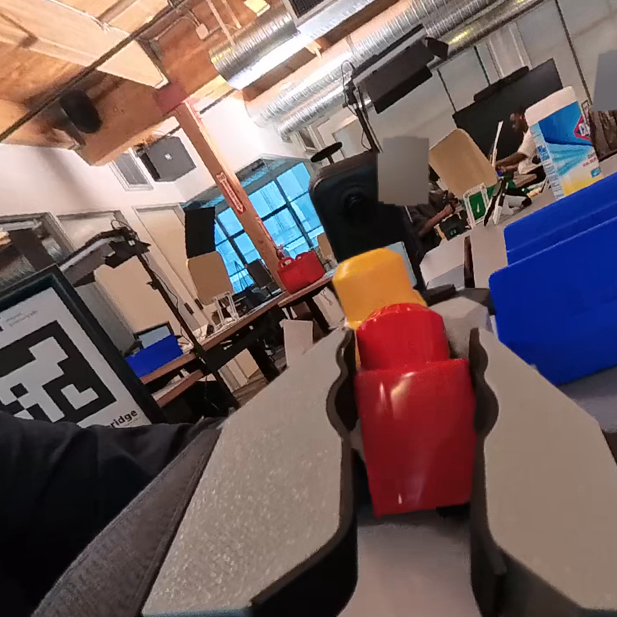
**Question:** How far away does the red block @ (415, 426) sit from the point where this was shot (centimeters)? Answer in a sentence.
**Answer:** Along the camera's viewing axis, the red block @ (415, 426) is 11.6 centimeters out.

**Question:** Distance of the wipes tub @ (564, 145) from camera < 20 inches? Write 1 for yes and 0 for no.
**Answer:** 0

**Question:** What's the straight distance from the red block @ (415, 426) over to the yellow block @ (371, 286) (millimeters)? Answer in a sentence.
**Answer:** The estimated distance from the yellow block @ (371, 286) to the red block @ (415, 426) is 59 millimeters.

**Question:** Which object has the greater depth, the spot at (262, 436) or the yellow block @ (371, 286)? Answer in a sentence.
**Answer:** Of the spot at (262, 436) and the yellow block @ (371, 286), the more remote from the camera is the yellow block @ (371, 286).

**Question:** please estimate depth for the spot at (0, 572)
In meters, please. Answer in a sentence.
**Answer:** The range from the camera to the spot at (0, 572) is 0.379 meters.

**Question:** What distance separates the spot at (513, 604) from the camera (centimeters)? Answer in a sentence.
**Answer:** The z-distance from the camera to the spot at (513, 604) is 6.0 centimeters.

